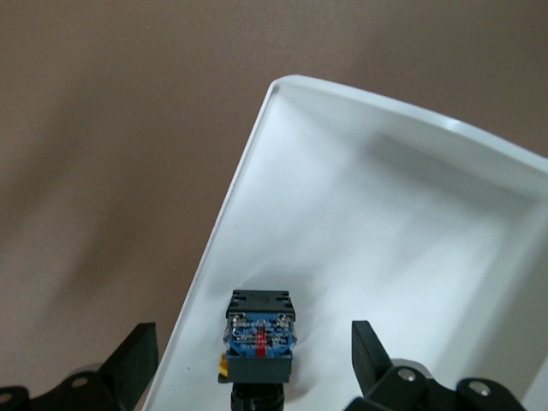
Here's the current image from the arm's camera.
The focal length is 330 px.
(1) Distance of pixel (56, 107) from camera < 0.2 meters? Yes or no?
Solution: no
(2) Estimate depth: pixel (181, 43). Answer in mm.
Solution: approx. 299 millimeters
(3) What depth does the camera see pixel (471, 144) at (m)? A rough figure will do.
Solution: approx. 0.13 meters
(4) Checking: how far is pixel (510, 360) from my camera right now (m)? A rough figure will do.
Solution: approx. 0.18 meters
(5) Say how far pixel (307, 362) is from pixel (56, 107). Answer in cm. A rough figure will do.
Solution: approx. 31 centimeters
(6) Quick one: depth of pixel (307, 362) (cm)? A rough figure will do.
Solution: approx. 20 centimeters
